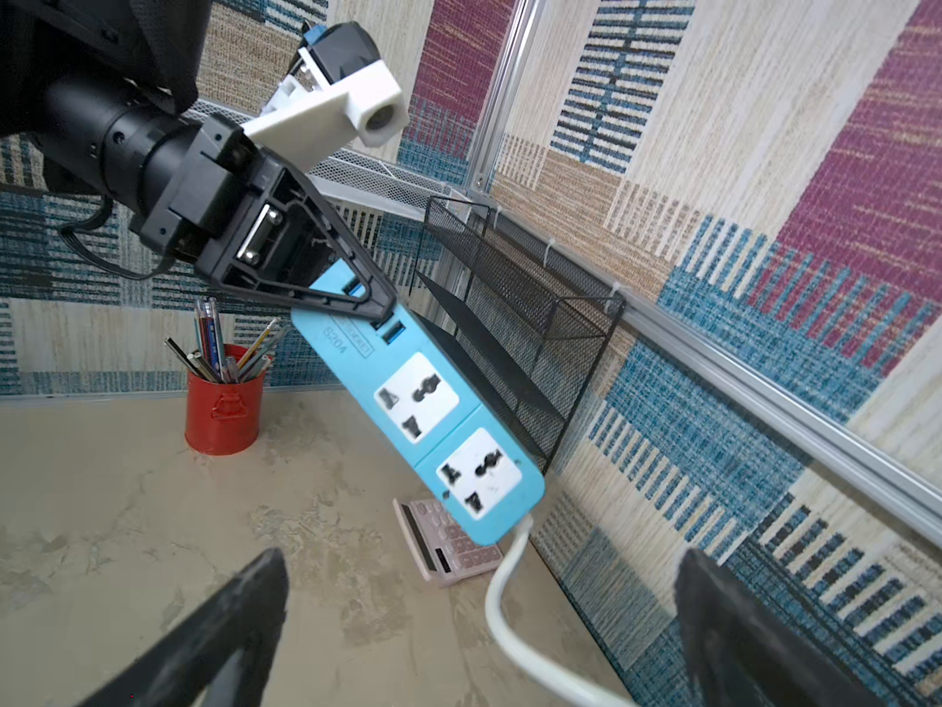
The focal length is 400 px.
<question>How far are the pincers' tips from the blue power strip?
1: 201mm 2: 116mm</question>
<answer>2</answer>
